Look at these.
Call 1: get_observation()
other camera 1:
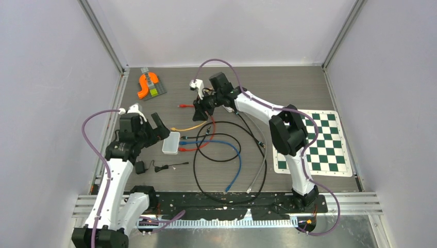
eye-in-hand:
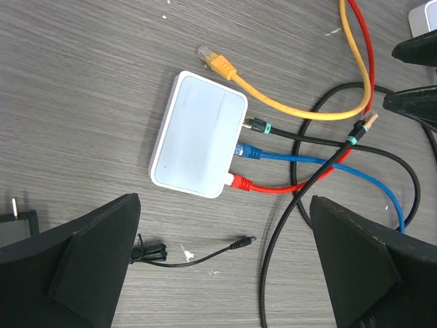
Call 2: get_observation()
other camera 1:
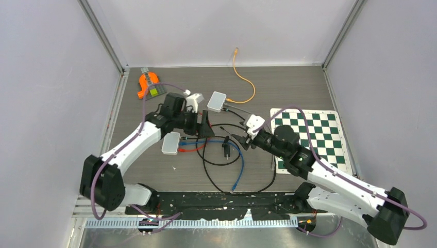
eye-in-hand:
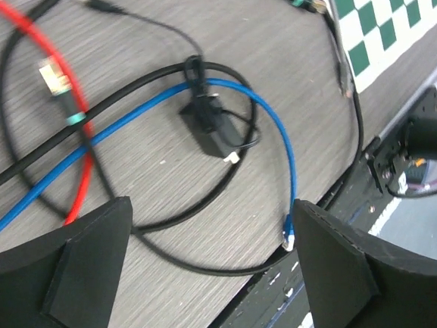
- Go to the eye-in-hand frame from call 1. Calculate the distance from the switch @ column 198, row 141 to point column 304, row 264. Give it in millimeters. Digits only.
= 209
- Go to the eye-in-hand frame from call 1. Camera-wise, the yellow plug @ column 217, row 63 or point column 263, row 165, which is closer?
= yellow plug @ column 217, row 63
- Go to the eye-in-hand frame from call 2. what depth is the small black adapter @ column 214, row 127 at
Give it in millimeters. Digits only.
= 263
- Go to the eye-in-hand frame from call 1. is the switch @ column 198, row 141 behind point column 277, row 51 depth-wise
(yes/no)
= No.
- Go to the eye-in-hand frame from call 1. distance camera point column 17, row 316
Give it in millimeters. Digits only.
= 66
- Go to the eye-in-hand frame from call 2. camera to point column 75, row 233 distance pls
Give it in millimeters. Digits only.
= 96
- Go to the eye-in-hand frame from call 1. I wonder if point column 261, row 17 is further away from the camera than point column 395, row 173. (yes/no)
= No.
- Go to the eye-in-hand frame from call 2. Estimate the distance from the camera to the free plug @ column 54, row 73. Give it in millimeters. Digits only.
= 202
